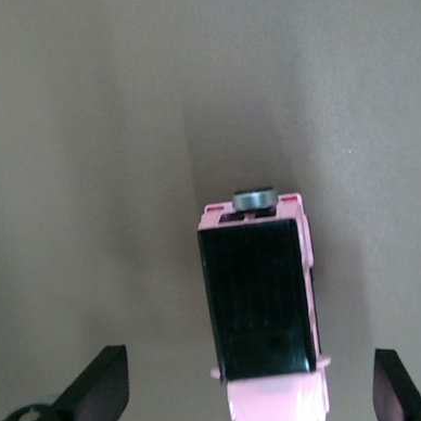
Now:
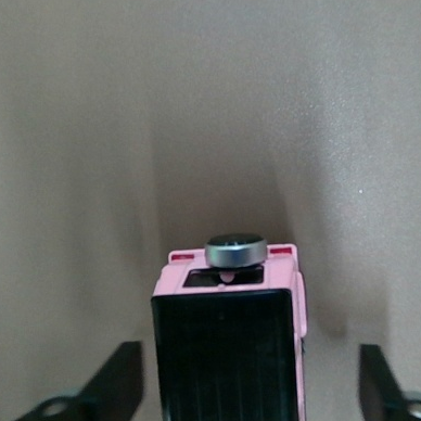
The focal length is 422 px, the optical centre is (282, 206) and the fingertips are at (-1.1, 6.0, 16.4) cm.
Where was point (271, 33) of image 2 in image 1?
[271, 32]
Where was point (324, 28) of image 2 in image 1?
[312, 25]
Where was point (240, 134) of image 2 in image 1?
[252, 113]
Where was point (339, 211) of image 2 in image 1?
[333, 168]
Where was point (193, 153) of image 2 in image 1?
[217, 131]
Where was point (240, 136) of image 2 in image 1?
[252, 114]
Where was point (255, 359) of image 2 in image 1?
[273, 270]
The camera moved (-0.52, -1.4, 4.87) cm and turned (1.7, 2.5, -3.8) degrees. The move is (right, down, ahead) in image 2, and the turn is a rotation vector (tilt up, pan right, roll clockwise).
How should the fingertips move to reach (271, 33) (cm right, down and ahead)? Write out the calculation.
Match in image 1: (271, 32)
Lens distortion: small
With the camera's turn undone = (271, 32) rotated by (-1.7, -2.5, 3.8) degrees = (264, 45)
Parallax in y = 45 − 33 = 12 px
Pixels from centre = 45 − 206 = -161 px
Depth = (focal length × move down − pixels from centre × move ahead) / parallax = (422 × (-1.4) − (-161) × 4.87) / 12 = (-590.8 − (-784.07)) / 12 = 193.27 / 12 = 16.1 cm
Right of the camera = (x − centre x) × depth / focal length = (271 − 282) × 16.1 / 422 = -0.4 cm
Down from the camera = (y − centre y) × depth / focal length = (33 − 206) × 16.1 / 422 = -6.6 cm
Offset = (right, down, depth) − fingertips = (-0.4, -6.6, 16.1) − (-1.1, 6.0, 16.4) = (0.7, -12.6, -0.3) cm
If I closed now, would that point be between the fingertips? no
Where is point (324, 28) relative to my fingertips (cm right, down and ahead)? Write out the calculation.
Match in image 1: (312, 25)
Lens distortion: small
With the camera's turn undone = (312, 25) rotated by (-1.7, -2.5, 3.8) degrees = (305, 42)
Parallax in x = 305 − 324 = -19 px
Pixels from centre = 305 − 282 = 23 px
Depth = (focal length × move right − pixels from centre × move ahead) / parallax = (422 × (-0.52) − 23 × 4.87) / (-19) = (-219.44 − 112.01) / (-19) = -331.45 / (-19) = 17.4 cm
Right of the camera = (x − centre x) × depth / focal length = (324 − 282) × 17.4 / 422 = 1.7 cm
Down from the camera = (y − centre y) × depth / focal length = (28 − 206) × 17.4 / 422 = -7.3 cm
Offset = (right, down, depth) − fingertips = (1.7, -7.3, 17.4) − (-1.1, 6.0, 16.4) = (2.8, -13.3, 1.0) cm
If I closed now, would that point be between the fingertips? no
